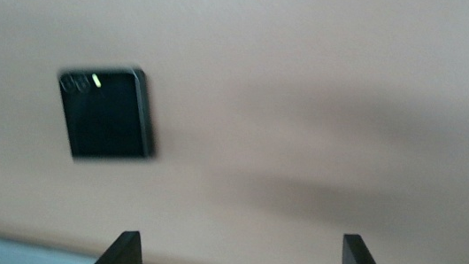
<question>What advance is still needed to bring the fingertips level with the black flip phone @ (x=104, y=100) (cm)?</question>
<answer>That'd be 14.3 cm.</answer>
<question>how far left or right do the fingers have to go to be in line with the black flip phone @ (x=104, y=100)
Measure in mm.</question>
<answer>It comes to 130 mm left.</answer>
